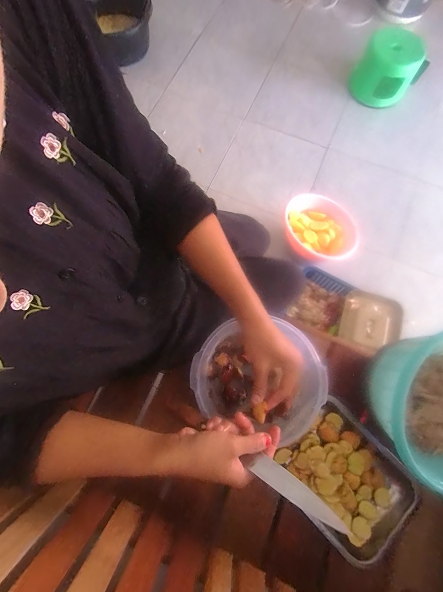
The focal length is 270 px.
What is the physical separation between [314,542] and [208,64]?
1725mm

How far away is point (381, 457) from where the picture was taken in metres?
0.507

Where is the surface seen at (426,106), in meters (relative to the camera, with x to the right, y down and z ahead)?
(0.960, -0.886, 1.260)

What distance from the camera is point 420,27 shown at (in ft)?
4.185

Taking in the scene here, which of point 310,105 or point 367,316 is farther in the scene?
point 310,105

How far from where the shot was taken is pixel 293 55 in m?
1.359

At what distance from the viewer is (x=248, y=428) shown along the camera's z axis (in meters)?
0.356

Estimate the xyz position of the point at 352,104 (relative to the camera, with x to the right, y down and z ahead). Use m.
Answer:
(0.610, -0.886, 1.251)

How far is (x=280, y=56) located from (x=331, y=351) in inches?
60.17

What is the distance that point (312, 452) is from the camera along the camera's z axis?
49.1 cm

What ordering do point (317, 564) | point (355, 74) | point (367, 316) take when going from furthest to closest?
point (355, 74)
point (367, 316)
point (317, 564)

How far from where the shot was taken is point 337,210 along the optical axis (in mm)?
940

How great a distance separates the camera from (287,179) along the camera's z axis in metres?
1.153

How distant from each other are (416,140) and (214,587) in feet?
5.475

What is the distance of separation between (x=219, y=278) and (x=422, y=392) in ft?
1.216

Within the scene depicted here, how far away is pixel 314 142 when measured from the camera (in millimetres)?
1179

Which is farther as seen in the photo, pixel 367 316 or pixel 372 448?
pixel 367 316

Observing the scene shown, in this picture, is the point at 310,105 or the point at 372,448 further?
the point at 310,105

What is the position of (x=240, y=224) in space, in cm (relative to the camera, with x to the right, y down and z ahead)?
(4.7, -17.8, 67.0)

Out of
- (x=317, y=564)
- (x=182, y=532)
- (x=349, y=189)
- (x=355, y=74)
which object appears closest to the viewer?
(x=182, y=532)

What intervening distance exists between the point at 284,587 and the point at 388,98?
1.609 meters

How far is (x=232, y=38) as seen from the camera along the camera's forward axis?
130.6cm

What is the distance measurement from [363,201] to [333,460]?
3.412 feet
